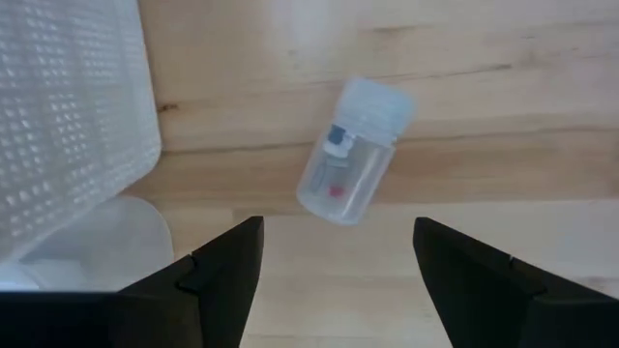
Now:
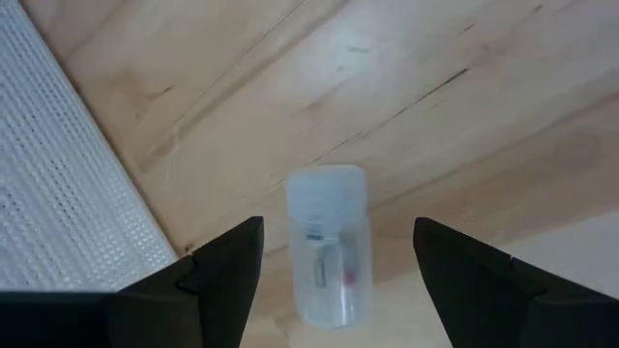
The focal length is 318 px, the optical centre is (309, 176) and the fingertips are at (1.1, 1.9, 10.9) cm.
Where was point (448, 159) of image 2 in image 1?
[461, 126]
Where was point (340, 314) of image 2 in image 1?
[341, 212]
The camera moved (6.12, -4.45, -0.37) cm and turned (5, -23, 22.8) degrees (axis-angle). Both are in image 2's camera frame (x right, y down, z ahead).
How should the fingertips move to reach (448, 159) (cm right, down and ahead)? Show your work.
Same point in image 1: (461, 126)
Lens distortion: small
Corrected for the turn = (461, 126) rotated by (-5, 23, -22.8) degrees = (616, 41)
Shift in x = 616 - 448 = 168 px
Pixels from centre = 616 - 309 = 307 px
Depth = (focal length * move right - pixels from centre * move ahead) / shift = (318 * 6.12 - 307 * (-0.37)) / 168 = (1946.16 - (-113.59)) / 168 = 2059.75 / 168 = 12.3 cm
Right of the camera = (x - centre x) * depth / focal length = (448 - 309) * 12.3 / 318 = 5.4 cm
Down from the camera = (y - centre y) * depth / focal length = (159 - 176) * 12.3 / 318 = -0.7 cm
Offset = (right, down, depth) - fingertips = (5.4, -0.7, 12.3) - (1.1, 1.9, 10.9) = (4.3, -2.6, 1.4) cm
Is that point where the fingertips would close? no
